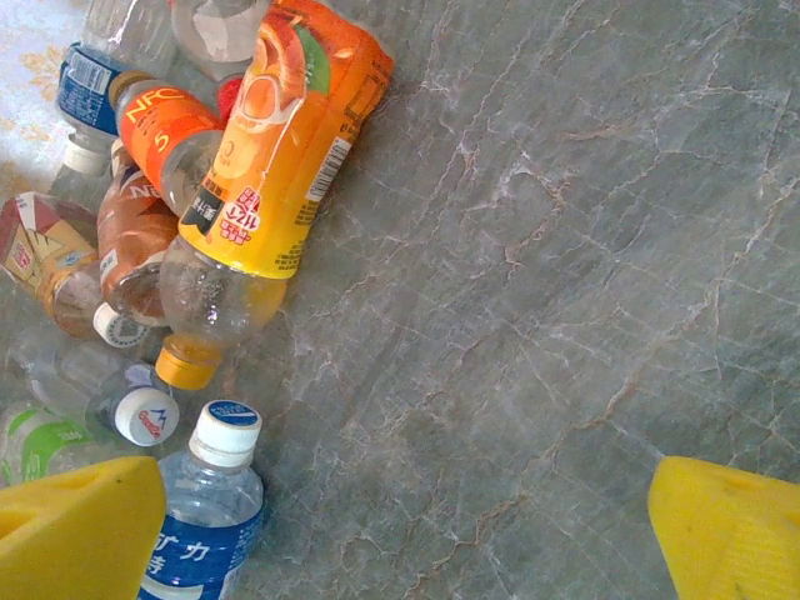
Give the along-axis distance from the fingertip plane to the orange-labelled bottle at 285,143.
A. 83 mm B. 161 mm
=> B
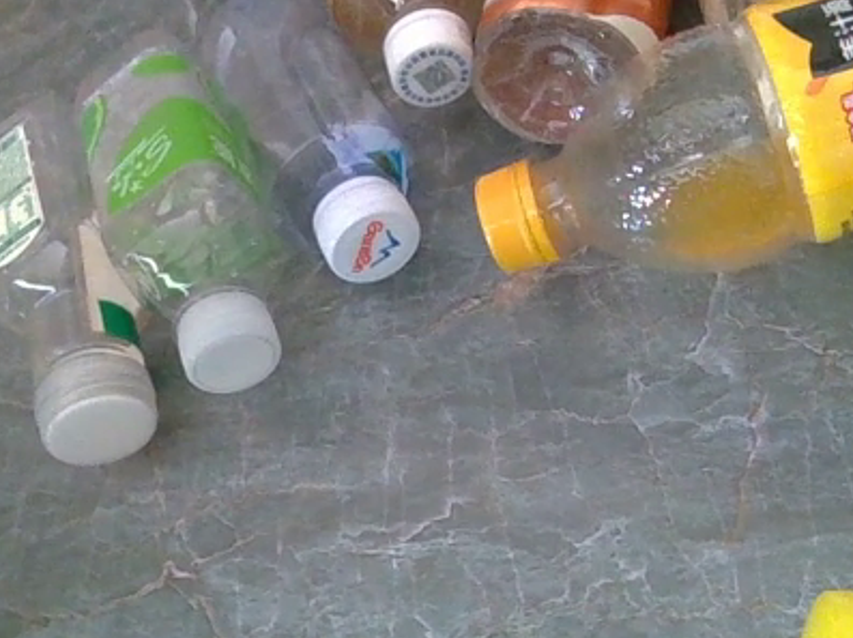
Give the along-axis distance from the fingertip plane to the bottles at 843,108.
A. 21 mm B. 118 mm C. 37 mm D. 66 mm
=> B
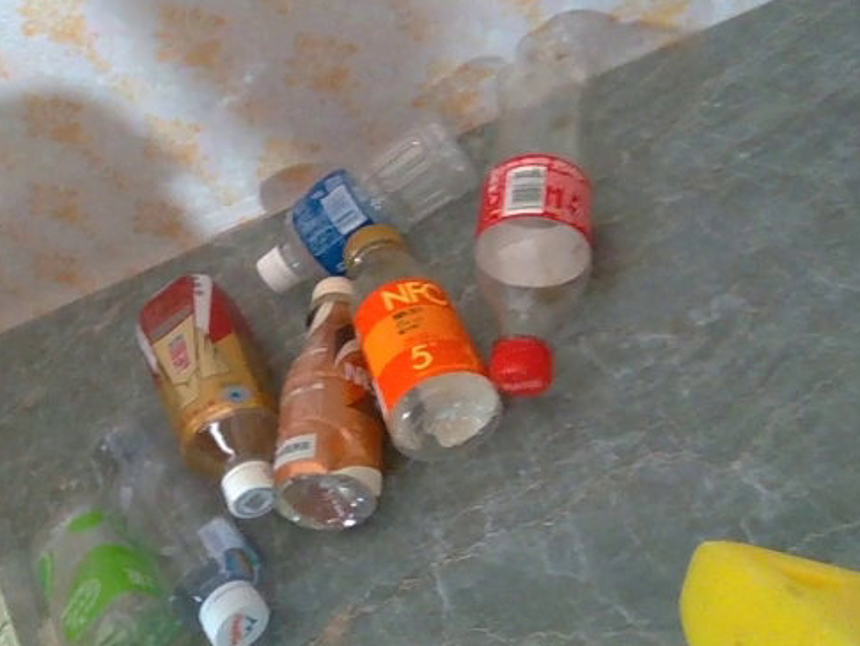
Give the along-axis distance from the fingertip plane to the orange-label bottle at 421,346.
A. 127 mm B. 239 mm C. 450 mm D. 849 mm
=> B
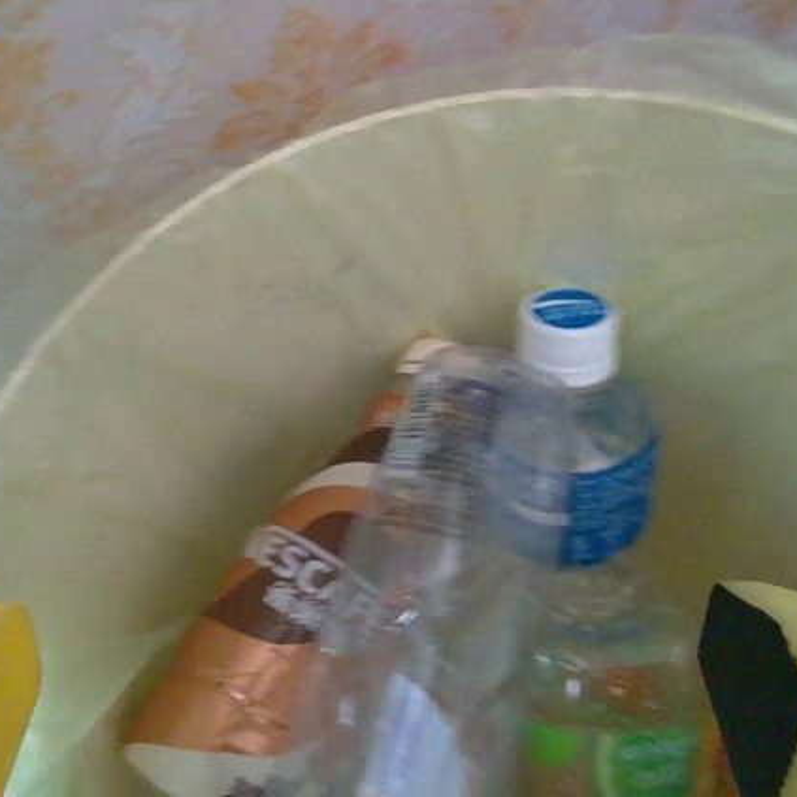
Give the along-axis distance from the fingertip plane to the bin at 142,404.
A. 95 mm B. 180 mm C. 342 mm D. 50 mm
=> A
